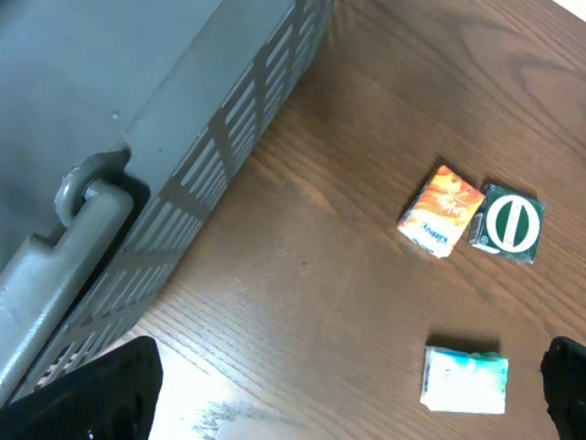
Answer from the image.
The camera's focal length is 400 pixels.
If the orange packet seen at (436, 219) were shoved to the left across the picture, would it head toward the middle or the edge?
the middle
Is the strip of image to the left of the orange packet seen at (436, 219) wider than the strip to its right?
yes
